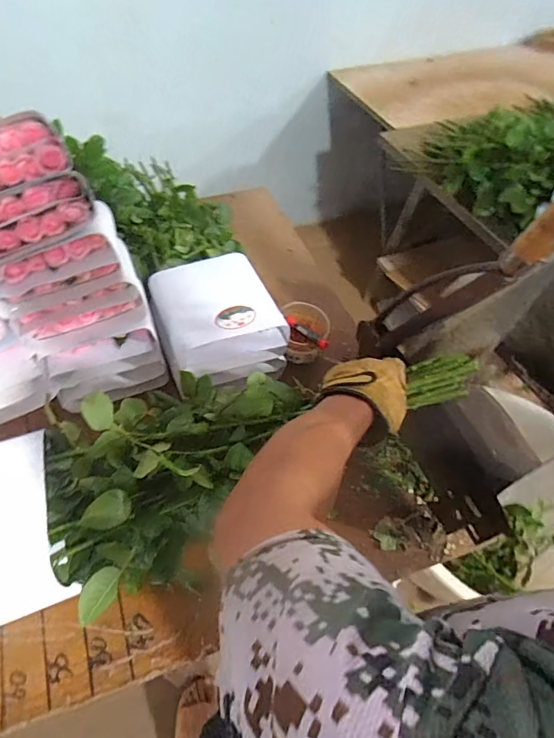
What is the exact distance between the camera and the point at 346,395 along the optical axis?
0.52 m

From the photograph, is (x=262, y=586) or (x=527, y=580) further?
(x=527, y=580)

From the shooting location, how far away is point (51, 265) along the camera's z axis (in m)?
0.57

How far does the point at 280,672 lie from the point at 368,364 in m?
0.43

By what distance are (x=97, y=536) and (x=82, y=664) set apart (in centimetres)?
20.8

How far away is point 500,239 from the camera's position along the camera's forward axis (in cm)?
105.4

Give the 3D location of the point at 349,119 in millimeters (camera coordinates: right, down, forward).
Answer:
(256, -907, 1581)

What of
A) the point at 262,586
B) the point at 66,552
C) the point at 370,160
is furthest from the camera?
the point at 370,160

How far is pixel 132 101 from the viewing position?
1.31 meters

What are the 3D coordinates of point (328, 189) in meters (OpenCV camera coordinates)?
(0.210, -0.764, 1.859)

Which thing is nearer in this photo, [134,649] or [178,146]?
[134,649]

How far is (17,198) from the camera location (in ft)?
1.73

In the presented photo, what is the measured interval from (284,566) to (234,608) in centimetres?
3.3

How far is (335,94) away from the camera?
4.796 feet

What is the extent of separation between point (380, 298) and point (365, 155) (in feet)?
1.88

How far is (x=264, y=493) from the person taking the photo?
343 mm

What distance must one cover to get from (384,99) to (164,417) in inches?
53.39

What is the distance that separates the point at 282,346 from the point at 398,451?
25.2cm

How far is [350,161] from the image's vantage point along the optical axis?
1.75 m

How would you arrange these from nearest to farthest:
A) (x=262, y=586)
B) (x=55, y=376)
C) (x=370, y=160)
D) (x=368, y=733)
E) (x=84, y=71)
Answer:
(x=368, y=733) → (x=262, y=586) → (x=55, y=376) → (x=84, y=71) → (x=370, y=160)

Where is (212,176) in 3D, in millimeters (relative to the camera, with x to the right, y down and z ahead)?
(-260, -779, 1711)

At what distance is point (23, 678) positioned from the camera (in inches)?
21.29

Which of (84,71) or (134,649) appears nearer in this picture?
(134,649)
